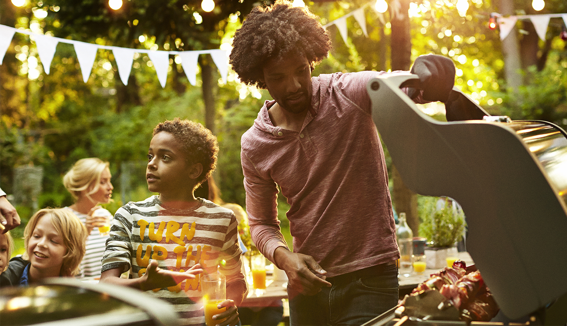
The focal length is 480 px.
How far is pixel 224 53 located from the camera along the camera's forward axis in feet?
14.4

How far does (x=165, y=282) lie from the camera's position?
1.60 m

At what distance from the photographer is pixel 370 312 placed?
1.63 m

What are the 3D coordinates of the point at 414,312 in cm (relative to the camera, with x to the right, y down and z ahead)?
(31, 35, 111)

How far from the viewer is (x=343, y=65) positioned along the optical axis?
25.6ft

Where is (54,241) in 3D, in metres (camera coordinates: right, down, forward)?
(-1.22, 0.42, 2.54)

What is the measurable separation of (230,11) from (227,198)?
16.3 ft

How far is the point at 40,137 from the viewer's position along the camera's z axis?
15352 millimetres

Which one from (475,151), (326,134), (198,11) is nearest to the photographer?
(475,151)

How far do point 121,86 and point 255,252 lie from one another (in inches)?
503

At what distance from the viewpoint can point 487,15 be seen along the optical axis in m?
5.00

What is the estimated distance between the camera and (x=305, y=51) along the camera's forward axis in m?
1.65

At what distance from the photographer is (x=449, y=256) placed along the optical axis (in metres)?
3.38

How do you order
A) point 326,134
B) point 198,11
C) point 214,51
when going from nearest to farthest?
point 326,134 < point 214,51 < point 198,11

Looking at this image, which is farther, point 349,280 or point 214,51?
point 214,51

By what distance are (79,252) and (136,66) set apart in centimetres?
957

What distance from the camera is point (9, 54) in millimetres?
14719

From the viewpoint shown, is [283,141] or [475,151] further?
[283,141]

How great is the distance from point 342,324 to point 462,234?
79.5 inches

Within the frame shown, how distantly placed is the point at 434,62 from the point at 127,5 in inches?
220

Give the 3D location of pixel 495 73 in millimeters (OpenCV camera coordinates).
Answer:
(7023, -2974, 15797)

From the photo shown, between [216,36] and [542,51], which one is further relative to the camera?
[542,51]

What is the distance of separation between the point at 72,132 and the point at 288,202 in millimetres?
14239
